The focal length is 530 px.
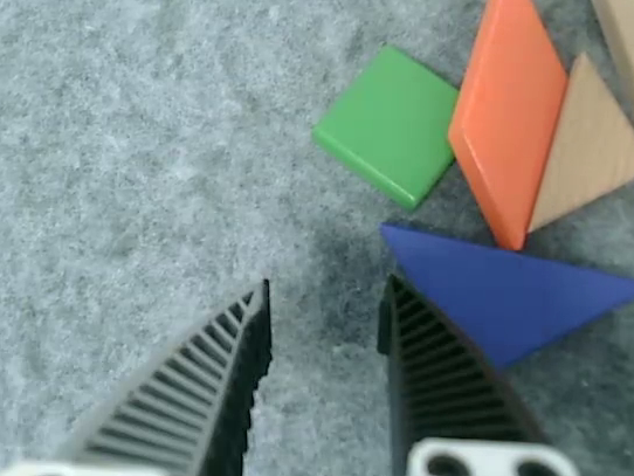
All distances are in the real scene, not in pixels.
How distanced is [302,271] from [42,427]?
9.0 cm

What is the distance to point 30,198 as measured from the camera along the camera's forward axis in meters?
0.166

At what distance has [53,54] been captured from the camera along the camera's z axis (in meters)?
0.172

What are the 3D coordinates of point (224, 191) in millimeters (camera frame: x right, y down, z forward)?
(-27, -14, 153)

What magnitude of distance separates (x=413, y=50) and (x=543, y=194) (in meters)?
0.053

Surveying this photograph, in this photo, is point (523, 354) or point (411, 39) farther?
point (411, 39)

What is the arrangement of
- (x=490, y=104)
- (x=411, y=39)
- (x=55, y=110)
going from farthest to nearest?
(x=55, y=110) > (x=411, y=39) > (x=490, y=104)

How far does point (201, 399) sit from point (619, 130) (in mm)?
110

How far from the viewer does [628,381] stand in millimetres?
127

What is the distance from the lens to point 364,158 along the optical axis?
0.433 feet

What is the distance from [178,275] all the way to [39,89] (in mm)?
80

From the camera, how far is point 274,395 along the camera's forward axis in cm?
14.2

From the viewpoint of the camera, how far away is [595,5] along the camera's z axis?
135mm

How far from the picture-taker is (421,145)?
0.131 meters

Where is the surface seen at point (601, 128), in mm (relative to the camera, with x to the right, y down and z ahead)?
(67, -26, 126)

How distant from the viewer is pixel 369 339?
13.9 cm

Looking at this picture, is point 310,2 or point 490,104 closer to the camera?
point 490,104

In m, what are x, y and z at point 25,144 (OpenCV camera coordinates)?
(-0.094, -0.030, 0.169)

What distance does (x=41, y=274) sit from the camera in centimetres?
16.2

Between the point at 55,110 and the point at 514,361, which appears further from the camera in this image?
the point at 55,110

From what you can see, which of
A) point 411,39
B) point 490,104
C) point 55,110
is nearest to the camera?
point 490,104

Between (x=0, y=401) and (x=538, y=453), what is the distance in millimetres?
152

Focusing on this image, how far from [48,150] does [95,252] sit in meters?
0.038
